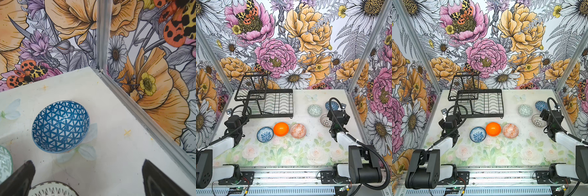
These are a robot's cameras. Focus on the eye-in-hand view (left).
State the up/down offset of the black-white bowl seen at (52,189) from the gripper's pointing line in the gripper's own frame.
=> down by 91 mm
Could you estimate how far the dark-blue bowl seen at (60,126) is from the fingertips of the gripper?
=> roughly 190 mm
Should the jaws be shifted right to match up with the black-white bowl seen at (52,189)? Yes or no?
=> no
